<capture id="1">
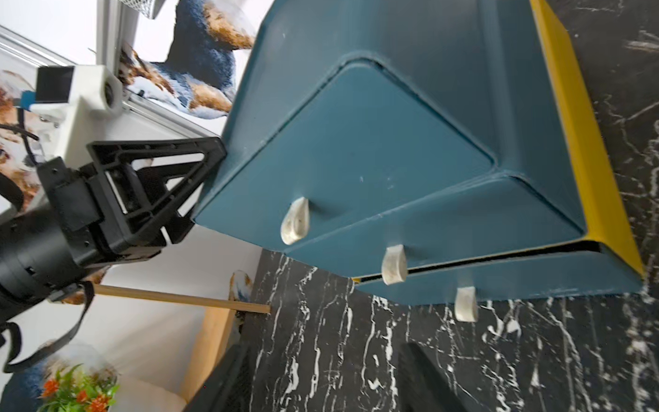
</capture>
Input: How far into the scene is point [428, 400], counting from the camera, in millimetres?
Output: ~70 millimeters
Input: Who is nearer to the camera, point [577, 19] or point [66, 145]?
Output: point [66, 145]
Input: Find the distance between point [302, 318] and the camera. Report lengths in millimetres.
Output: ~487 millimeters
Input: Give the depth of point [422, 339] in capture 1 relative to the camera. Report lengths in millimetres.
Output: ~306 millimeters
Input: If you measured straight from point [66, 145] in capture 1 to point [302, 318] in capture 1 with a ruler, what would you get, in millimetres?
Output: ~365 millimeters
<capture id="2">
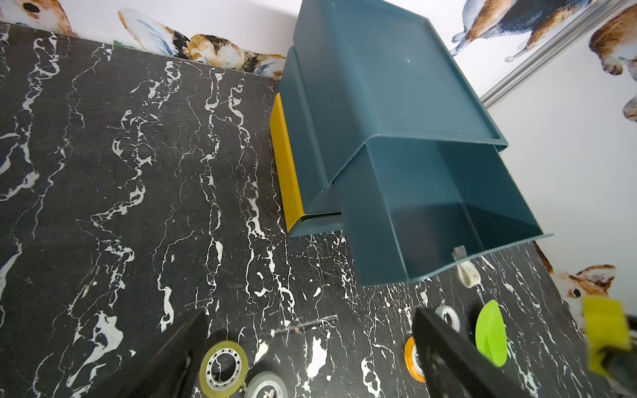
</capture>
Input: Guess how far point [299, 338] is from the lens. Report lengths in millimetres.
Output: ~290 millimeters
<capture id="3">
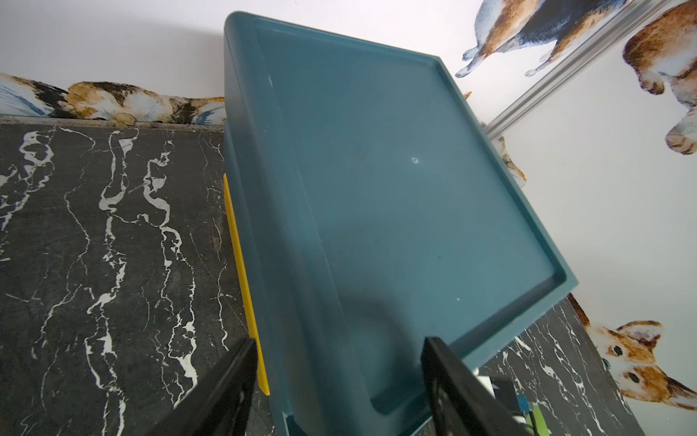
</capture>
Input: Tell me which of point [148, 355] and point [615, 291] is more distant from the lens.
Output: point [615, 291]
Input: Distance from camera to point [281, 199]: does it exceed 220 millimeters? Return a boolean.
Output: false
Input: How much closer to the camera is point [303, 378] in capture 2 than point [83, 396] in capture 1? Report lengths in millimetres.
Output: 212 millimeters
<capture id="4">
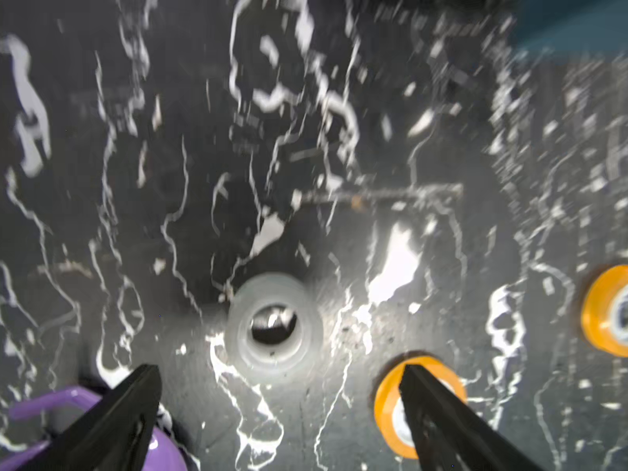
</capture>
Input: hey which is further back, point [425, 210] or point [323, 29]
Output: point [425, 210]
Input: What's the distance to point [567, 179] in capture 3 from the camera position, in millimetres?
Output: ~565 millimeters
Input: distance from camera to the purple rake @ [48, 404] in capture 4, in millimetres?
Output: ~111 millimeters
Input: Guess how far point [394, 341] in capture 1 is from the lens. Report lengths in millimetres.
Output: ~332 millimeters
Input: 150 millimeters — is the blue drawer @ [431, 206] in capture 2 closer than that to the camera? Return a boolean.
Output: false
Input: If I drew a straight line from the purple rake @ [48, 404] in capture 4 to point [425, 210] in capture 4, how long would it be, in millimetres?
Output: ~210 millimeters
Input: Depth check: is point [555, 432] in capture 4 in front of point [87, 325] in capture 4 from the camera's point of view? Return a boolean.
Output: false
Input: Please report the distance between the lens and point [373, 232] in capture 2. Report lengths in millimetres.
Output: ~172 millimeters
